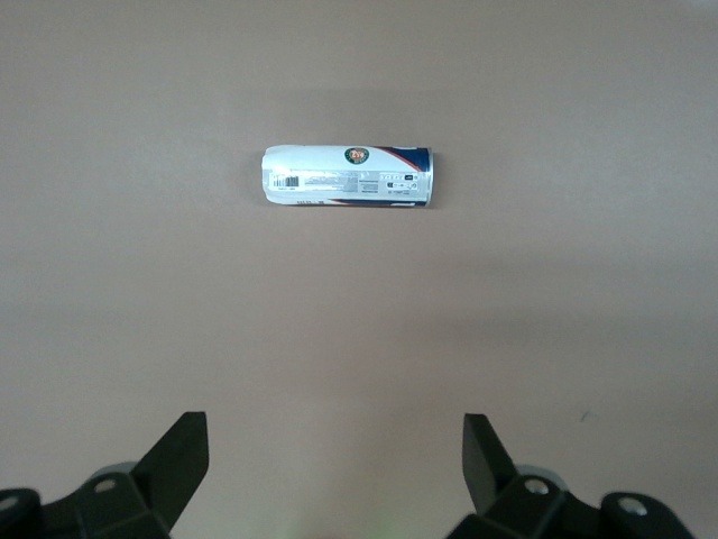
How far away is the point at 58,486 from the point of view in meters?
0.678

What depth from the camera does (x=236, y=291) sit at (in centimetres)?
62.7

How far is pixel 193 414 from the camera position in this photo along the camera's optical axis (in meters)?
0.148

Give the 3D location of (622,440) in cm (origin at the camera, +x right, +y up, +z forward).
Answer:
(39.8, -25.5, 66.1)

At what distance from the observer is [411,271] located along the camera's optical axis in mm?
621

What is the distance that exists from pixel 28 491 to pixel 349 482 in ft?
2.084

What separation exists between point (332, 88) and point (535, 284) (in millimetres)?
394

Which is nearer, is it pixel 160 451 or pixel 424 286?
pixel 160 451

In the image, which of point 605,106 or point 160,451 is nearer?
point 160,451

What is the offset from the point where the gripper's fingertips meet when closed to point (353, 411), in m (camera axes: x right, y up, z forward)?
(-0.003, -0.145, 0.491)

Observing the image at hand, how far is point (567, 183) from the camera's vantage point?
601 millimetres

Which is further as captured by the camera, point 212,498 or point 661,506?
point 212,498

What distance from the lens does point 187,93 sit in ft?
1.916

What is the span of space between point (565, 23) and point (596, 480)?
0.667 metres

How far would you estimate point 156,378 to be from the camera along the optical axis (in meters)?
0.649

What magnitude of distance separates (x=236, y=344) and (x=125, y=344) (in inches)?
6.53

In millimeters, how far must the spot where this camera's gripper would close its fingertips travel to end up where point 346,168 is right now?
410

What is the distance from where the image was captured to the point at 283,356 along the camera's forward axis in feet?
2.107

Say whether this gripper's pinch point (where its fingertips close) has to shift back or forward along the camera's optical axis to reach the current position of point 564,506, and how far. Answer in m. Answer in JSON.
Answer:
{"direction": "back", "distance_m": 0.065}

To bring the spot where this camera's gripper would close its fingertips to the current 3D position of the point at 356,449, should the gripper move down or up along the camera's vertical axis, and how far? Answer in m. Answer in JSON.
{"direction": "down", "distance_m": 0.207}

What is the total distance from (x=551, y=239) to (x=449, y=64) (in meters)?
0.278

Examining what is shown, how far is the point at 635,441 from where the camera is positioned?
66.2cm

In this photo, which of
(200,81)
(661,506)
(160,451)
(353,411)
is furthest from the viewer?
(353,411)

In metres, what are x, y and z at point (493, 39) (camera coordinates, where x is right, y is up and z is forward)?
(0.173, 0.310, 0.571)

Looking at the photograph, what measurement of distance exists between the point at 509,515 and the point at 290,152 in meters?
0.502

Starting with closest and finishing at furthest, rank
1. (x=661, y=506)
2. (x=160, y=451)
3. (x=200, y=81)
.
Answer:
(x=661, y=506) → (x=160, y=451) → (x=200, y=81)

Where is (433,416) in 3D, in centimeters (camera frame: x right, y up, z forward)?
(10.7, -21.4, 65.6)
